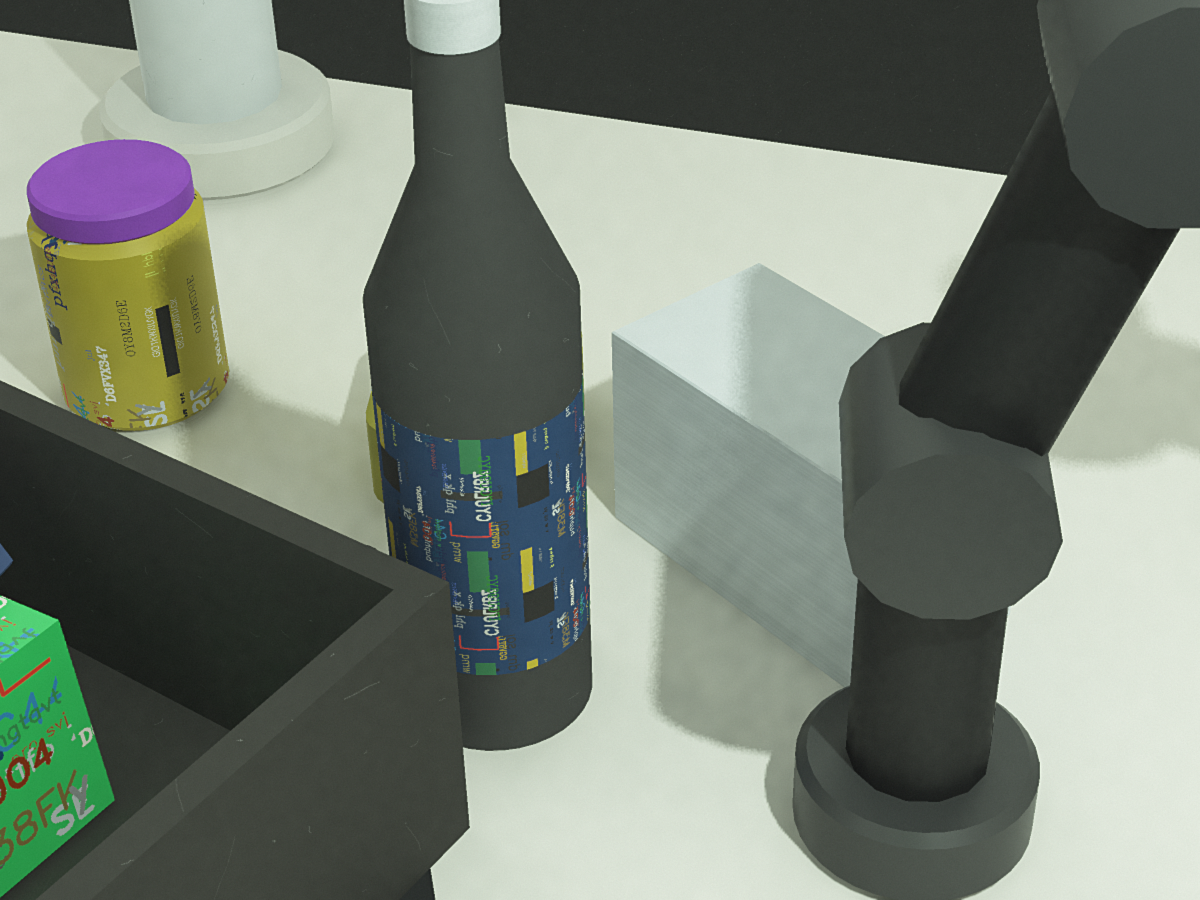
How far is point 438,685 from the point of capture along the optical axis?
716 mm

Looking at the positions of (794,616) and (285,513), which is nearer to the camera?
(285,513)

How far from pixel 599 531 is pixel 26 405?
0.255m

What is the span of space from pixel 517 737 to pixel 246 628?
0.114 metres

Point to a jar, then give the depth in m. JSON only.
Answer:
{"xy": [127, 283], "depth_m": 0.923}

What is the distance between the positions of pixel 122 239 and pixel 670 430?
0.858 ft

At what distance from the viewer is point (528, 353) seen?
2.293 feet

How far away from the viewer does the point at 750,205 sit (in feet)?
3.721

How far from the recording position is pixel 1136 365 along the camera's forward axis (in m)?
1.003

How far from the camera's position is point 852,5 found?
313.8cm

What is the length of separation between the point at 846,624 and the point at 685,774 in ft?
0.283

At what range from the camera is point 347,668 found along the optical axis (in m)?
0.666

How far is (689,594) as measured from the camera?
0.875m

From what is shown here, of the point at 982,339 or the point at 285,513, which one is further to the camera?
the point at 285,513

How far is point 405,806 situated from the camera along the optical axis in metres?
0.725

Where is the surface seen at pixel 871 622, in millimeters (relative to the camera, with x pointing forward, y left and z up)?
(696, -91, -58)

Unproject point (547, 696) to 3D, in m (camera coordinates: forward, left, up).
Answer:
(0.795, 0.020, -0.095)

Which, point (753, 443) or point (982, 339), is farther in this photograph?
point (753, 443)
